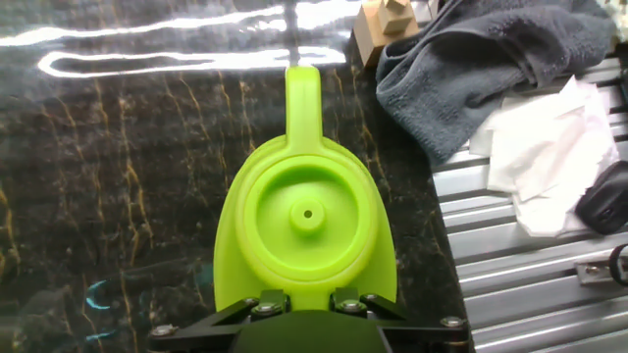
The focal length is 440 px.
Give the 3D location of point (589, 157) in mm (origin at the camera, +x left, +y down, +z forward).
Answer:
(-359, -20, 587)

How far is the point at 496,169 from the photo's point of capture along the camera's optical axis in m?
0.57

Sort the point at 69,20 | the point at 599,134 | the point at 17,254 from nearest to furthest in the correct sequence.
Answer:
the point at 17,254
the point at 69,20
the point at 599,134

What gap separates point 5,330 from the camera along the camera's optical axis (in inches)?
19.13

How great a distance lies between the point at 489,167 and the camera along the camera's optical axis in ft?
1.90

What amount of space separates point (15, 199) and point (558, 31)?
66.5cm

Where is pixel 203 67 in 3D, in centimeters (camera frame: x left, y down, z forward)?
(14.3, -13.3, 56.3)

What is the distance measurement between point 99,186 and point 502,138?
0.50 metres

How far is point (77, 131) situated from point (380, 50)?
378 mm

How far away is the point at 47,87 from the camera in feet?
1.76

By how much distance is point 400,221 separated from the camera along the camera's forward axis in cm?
55.5

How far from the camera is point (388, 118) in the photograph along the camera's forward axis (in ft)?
1.89

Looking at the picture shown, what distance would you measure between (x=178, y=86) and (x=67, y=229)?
211 mm

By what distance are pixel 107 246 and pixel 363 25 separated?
1.316 ft

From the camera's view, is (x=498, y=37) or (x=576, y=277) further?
(x=576, y=277)

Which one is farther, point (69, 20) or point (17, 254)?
point (69, 20)

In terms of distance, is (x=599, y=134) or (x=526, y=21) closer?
(x=526, y=21)

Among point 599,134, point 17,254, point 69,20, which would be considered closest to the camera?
point 17,254

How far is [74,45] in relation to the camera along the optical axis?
21.66 inches

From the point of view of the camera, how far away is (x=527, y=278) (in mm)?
562

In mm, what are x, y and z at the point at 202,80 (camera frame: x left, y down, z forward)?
(144, -115, 559)

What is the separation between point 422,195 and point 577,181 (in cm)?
20.4

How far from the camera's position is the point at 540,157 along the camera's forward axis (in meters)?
0.57
